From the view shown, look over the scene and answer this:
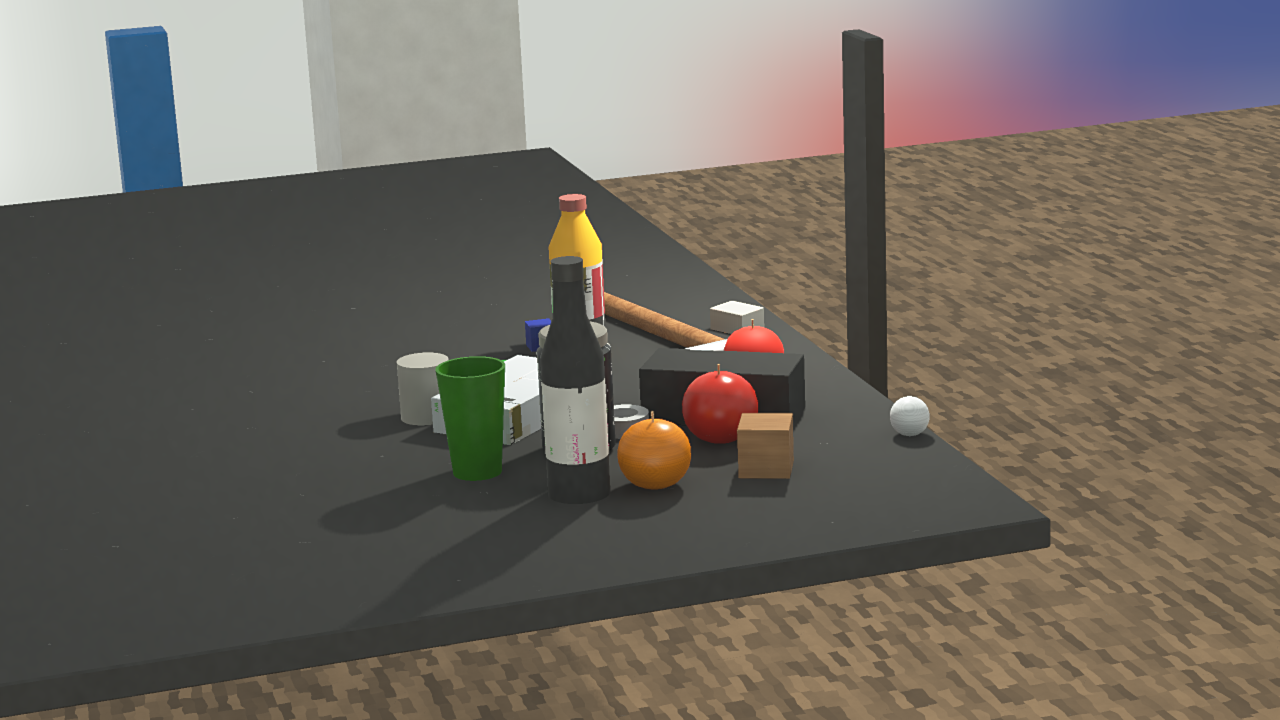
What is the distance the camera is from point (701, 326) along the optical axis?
9.101ft

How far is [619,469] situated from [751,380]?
17.9cm

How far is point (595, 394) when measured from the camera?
86.90 inches

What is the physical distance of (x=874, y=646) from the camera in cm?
384.8

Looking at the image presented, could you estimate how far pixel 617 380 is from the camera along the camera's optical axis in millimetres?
2590

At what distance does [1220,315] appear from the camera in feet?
18.161

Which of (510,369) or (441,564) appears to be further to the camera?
(510,369)

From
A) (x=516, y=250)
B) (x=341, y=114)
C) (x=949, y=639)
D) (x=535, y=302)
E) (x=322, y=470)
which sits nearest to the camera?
(x=322, y=470)

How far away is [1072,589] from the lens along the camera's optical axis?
4.035 m

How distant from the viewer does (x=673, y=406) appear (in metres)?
2.432

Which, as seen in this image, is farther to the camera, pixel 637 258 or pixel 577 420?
pixel 637 258

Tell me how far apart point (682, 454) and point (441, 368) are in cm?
25.8

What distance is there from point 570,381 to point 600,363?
3.5 cm

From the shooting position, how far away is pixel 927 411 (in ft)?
7.746

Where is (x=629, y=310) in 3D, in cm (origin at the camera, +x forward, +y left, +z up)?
(277.5, 1.2, 5.8)

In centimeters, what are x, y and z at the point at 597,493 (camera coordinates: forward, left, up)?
(223.4, 4.0, -12.7)

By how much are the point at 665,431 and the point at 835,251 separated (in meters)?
4.054

